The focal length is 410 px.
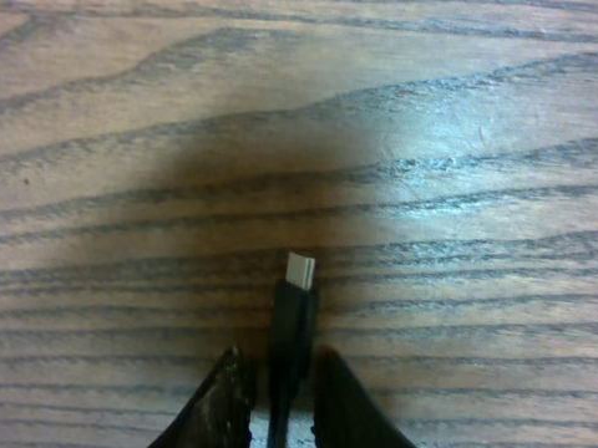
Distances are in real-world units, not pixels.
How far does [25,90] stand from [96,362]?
70mm

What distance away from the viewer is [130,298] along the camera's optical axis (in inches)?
3.90

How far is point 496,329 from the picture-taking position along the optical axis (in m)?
0.094

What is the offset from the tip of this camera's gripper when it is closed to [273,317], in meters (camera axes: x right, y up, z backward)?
(-0.004, 0.012, 0.000)

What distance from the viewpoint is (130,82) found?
96 mm

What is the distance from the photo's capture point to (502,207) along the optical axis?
3.64 inches

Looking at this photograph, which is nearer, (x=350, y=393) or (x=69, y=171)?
(x=350, y=393)

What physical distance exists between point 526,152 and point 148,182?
0.290 feet

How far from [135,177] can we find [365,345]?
0.225 ft

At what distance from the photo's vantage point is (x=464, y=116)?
0.302 feet

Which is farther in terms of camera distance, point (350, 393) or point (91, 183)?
point (91, 183)

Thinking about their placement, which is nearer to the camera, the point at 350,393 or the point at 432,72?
the point at 350,393

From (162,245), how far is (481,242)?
75 millimetres

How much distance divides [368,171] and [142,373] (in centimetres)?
7.5

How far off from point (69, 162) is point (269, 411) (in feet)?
0.253

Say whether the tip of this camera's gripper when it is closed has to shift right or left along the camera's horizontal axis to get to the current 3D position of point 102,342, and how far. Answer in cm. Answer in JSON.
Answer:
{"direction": "left", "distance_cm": 4.7}

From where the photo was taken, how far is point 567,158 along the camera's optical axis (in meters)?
0.091

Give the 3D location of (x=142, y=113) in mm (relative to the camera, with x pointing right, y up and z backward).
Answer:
(-38, 27, -97)

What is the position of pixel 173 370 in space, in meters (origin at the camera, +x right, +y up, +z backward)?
(-0.031, -0.036, -0.099)

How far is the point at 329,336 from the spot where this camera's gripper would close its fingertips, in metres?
0.012

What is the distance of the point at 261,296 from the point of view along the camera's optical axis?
0.097m

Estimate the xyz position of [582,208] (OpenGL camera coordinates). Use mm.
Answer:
(64, 3, -91)

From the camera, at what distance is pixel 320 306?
3.79 inches

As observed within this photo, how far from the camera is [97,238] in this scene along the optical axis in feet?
0.325
